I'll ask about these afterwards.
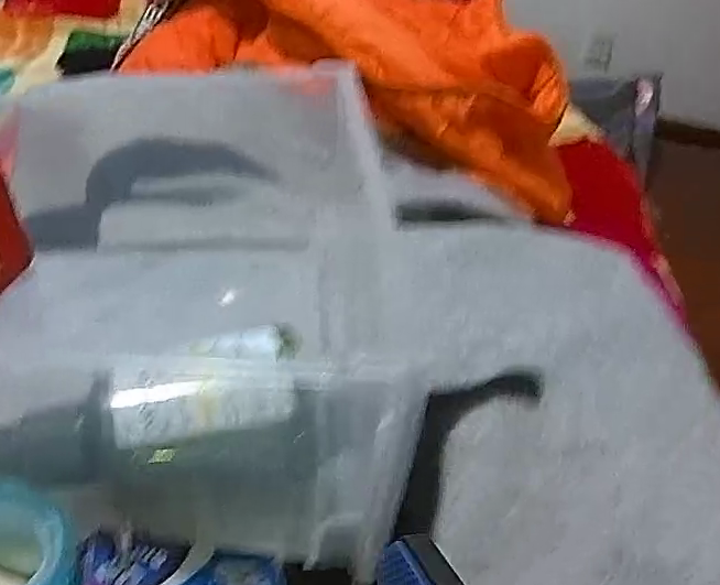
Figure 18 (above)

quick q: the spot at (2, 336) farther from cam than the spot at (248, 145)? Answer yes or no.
No.

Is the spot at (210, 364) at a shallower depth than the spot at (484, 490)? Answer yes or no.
Yes.

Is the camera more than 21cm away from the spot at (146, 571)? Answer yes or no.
No.

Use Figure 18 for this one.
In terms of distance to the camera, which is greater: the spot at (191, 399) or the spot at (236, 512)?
The spot at (236, 512), I'd say.

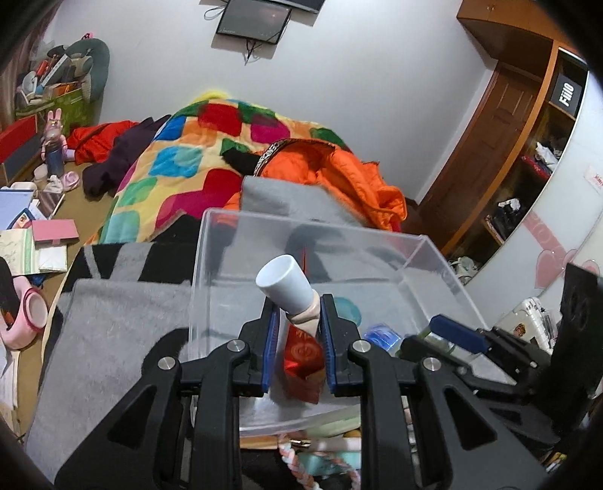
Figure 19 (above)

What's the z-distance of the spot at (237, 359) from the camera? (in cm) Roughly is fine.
The camera is 7cm from the spot at (237, 359).

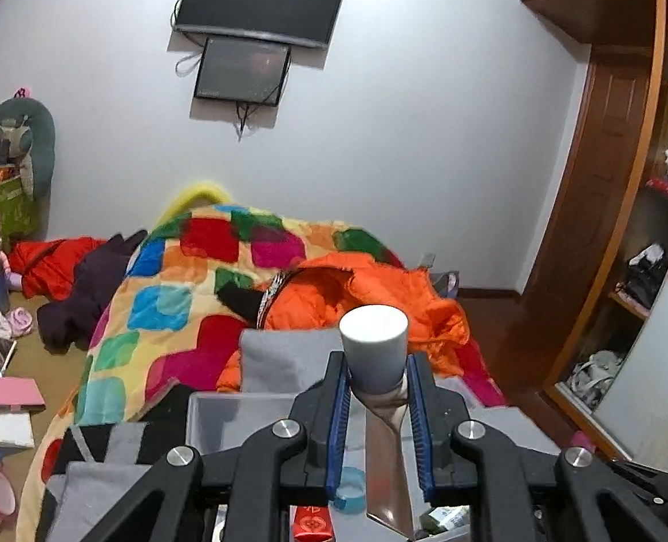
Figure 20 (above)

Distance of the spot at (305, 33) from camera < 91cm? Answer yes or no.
No.

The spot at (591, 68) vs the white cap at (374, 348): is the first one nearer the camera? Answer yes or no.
No.

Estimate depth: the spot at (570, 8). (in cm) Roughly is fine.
Estimated at 127cm.

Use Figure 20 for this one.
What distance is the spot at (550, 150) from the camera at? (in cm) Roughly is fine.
Depth: 197cm.

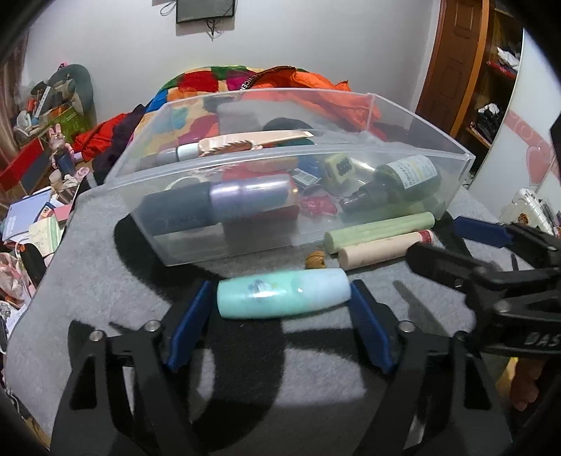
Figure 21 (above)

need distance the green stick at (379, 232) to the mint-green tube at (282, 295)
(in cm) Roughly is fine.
I'd say 8cm.

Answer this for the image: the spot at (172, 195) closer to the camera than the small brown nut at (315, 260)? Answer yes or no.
Yes.

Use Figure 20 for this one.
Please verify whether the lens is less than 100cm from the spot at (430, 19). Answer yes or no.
No.

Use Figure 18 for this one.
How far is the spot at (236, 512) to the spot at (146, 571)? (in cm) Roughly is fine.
approx 3cm

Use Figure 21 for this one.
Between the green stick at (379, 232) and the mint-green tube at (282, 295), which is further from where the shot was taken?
The green stick is deeper.

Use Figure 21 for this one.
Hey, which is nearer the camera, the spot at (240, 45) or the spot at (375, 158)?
The nearer one is the spot at (375, 158).

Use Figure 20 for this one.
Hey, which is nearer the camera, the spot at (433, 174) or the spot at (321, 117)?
The spot at (321, 117) is closest.

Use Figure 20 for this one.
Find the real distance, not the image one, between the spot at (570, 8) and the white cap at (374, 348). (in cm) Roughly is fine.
Roughly 237cm in a straight line.

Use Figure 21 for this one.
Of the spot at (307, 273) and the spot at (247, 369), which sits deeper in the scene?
The spot at (307, 273) is more distant.

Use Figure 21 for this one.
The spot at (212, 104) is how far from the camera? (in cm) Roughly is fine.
The camera is 19cm from the spot at (212, 104).

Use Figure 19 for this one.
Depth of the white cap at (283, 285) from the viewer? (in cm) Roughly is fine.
Roughly 10cm.

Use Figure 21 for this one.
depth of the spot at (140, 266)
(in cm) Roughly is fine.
13cm, roughly.

